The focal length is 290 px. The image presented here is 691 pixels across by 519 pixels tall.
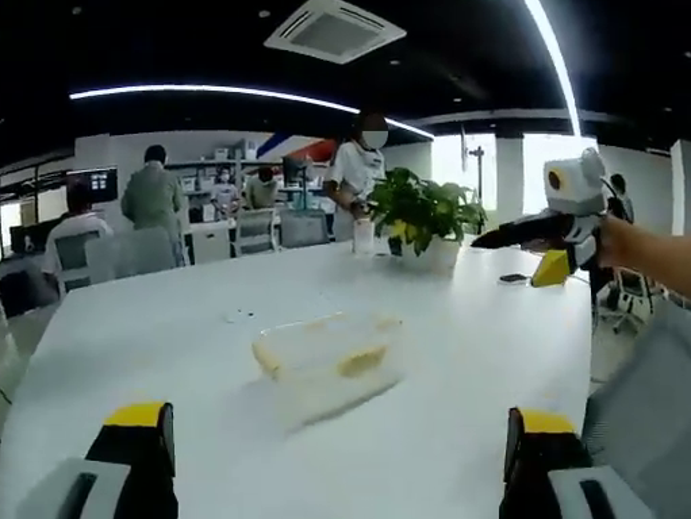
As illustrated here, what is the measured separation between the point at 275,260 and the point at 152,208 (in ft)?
5.633

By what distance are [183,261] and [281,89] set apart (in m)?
3.376

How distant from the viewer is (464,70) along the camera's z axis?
317.9cm

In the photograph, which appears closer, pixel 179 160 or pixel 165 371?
pixel 165 371

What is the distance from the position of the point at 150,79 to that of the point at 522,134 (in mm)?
6315

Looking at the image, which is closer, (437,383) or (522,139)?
(437,383)

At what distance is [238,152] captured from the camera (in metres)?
5.547

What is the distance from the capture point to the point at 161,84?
3.010 meters

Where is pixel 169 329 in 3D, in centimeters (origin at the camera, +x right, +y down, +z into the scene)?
(-34.6, 13.2, 47.3)

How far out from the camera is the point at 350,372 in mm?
286

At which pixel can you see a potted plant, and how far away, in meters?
(426, 216), 0.823 meters

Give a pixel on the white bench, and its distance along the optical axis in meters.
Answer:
(456, 348), 0.430 meters

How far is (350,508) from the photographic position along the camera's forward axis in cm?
16.5

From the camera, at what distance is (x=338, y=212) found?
175.1cm

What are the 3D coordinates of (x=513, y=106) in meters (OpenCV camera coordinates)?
(2.973, -2.786, 3.916)

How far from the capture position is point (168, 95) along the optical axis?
354.5cm

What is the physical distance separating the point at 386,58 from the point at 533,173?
3.355 m

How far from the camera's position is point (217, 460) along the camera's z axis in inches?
8.01

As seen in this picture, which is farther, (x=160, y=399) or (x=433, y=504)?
(x=160, y=399)
